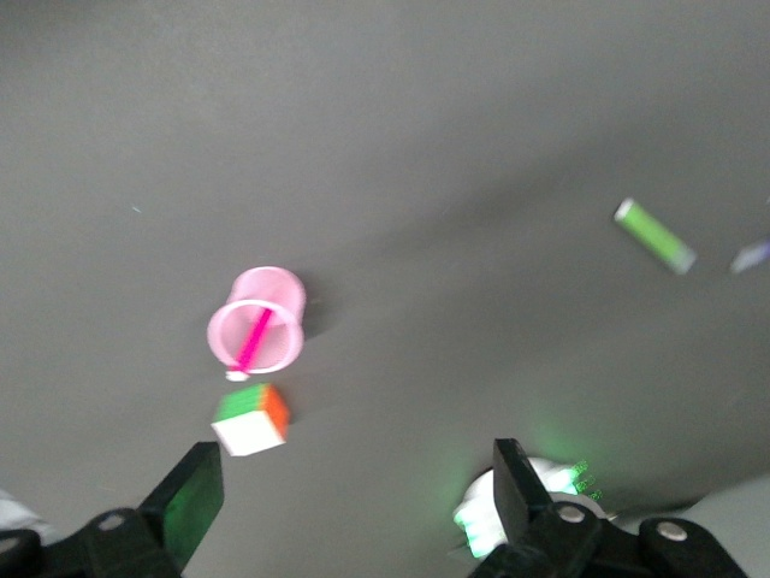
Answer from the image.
Operator: Let me know whether the colour-tiled puzzle cube exceeds 40 millimetres in width.
Robot: yep
Operator: For this image, determine the depth of the pink marker at [236, 372].
Robot: approx. 499 millimetres
